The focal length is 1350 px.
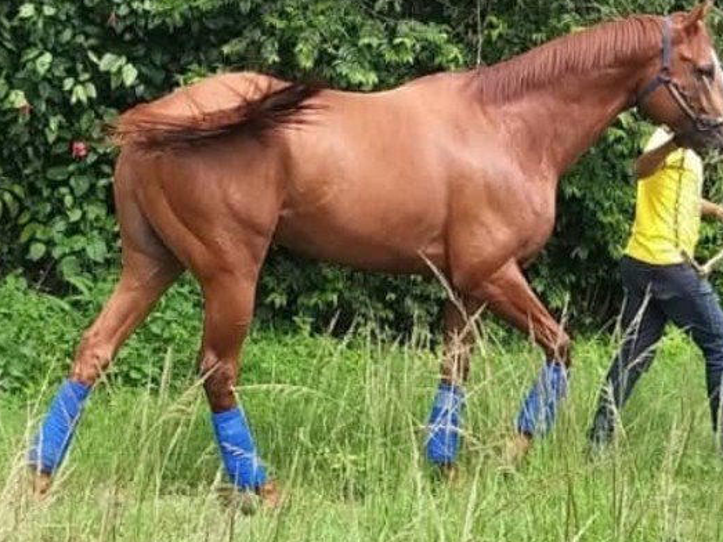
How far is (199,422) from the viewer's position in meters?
5.69

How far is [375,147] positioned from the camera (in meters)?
5.01

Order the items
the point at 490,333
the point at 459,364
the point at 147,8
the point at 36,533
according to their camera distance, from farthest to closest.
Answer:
the point at 147,8
the point at 490,333
the point at 459,364
the point at 36,533

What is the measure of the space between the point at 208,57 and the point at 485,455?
12.2 ft

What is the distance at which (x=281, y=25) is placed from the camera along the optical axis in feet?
22.9

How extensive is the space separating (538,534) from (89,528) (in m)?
1.28

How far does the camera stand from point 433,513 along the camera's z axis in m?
3.89

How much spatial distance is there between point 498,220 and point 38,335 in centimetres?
289

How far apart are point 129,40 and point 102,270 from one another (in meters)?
1.27

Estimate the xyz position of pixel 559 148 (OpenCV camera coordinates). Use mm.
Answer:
(774, -479, 5298)

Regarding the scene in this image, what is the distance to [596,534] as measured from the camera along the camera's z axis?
3.87m

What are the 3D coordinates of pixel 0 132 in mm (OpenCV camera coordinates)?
(-1968, -758, 7338)

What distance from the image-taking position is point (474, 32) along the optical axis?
24.7 ft

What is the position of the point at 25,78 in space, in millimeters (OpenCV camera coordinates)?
(-1797, -1032, 7194)

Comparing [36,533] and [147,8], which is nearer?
[36,533]

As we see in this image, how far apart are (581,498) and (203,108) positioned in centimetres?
191

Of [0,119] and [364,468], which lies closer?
[364,468]

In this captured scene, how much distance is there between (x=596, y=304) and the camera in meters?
8.38

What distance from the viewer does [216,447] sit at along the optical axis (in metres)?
5.27

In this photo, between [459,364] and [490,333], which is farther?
[490,333]

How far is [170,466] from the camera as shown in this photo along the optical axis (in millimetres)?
4975

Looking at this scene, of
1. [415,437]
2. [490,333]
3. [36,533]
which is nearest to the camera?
[36,533]

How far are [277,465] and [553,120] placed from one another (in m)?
1.73
